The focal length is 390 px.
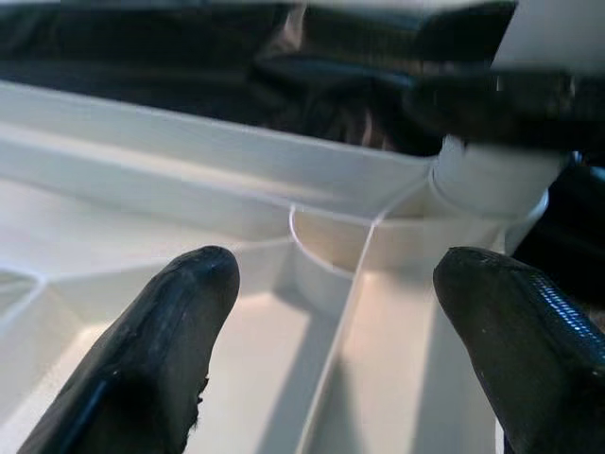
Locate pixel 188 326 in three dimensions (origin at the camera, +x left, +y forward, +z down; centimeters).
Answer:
(2.3, 6.9, 1.8)

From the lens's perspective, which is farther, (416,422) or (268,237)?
(268,237)

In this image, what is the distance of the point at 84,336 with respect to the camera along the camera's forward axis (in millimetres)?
150

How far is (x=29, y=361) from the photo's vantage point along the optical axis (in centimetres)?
13.3

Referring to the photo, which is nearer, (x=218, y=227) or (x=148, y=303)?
(x=148, y=303)

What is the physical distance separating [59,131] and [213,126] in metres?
0.101

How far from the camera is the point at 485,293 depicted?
3.13 inches

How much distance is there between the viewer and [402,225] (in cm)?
16.1

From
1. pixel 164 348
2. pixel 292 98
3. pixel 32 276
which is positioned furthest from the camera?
pixel 292 98

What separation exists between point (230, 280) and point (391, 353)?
0.249 ft

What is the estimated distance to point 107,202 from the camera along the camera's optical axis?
19.8cm

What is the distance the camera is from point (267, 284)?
16.2 centimetres

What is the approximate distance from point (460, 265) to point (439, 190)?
77 millimetres

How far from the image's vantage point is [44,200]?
20.0 centimetres

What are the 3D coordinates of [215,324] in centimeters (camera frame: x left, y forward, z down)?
(2.2, 8.6, 2.2)

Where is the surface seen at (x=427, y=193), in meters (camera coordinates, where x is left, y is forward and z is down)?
(-0.052, 0.168, -0.016)

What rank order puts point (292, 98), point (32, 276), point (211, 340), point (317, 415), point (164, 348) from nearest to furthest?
point (164, 348), point (211, 340), point (317, 415), point (32, 276), point (292, 98)

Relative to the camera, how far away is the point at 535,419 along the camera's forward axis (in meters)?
0.064

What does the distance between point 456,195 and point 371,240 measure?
1.55 inches

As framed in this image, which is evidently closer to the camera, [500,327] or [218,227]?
[500,327]

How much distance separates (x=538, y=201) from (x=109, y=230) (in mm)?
195

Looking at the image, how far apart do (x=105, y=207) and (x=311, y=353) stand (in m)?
0.133

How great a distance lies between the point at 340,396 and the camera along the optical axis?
0.430 feet
